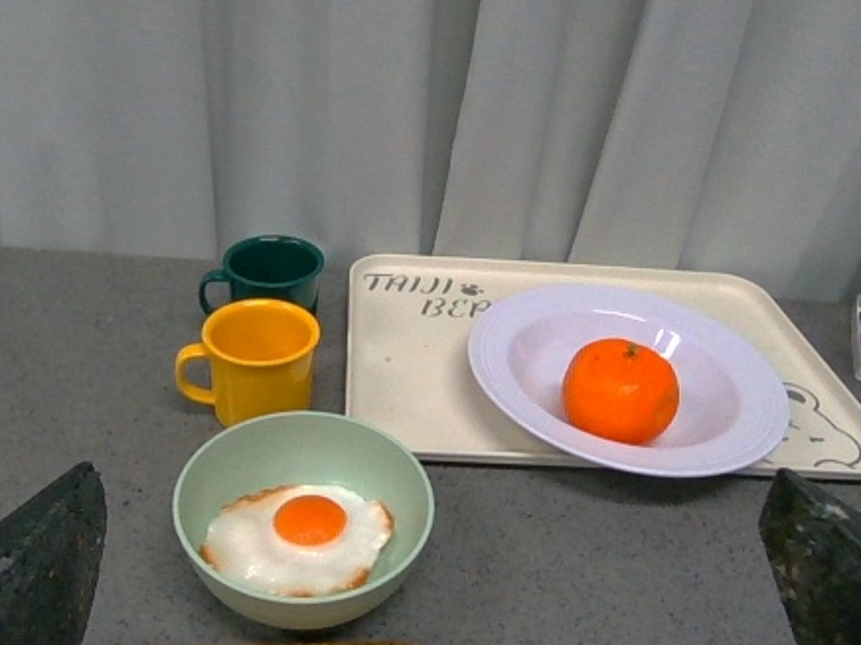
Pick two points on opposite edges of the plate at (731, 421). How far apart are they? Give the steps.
Actual size ≈ 22.5 cm
Edge pixels: (472, 328), (785, 432)
Apparent size = √((785 - 472)² + (432 - 328)²) = 330 px
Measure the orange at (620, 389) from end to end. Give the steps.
Actual size ≈ 7.4 cm
Edge pixels: (568, 372), (676, 409)
Apparent size = √((676 - 568)² + (409 - 372)²) = 114 px
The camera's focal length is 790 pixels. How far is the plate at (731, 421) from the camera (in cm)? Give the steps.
Depth = focal length · actual size / apparent size = 790 · 22.5 / 330 = 53.9 cm
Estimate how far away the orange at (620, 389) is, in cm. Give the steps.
Depth = focal length · actual size / apparent size = 790 · 7.4 / 114 = 51.3 cm
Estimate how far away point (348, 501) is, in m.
0.457
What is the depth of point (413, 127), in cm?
65.8
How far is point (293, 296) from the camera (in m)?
0.574
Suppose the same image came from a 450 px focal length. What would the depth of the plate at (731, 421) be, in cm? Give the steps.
Depth = focal length · actual size / apparent size = 450 · 22.5 / 330 = 30.7 cm
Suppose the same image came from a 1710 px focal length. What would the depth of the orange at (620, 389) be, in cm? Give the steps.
Depth = focal length · actual size / apparent size = 1710 · 7.4 / 114 = 111.0 cm
